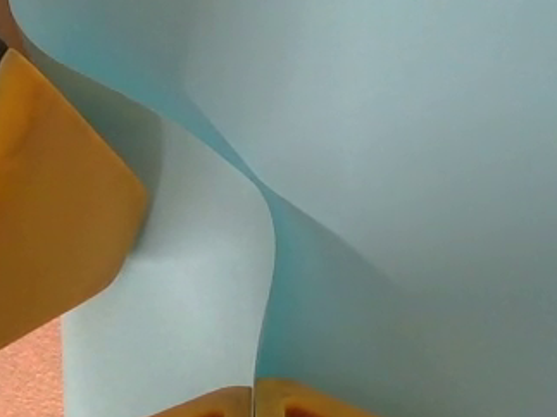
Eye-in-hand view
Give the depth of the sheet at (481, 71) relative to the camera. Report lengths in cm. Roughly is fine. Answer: 8
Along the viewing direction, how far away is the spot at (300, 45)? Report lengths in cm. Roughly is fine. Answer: 9
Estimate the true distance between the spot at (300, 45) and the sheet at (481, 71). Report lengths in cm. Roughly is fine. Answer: 2
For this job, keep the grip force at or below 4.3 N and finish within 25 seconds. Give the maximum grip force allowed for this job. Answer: 4.3 N
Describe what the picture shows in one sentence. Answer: A pale blue, thin sheet with a curving edge fills most of the view, with an orange angular piece at the left and orange gripper tips at the bottom.
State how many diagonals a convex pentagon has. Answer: A convex pentagon has five diagonals.
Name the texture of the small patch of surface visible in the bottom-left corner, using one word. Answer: Speckled
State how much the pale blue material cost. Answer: The photo can't tell me what it cost.
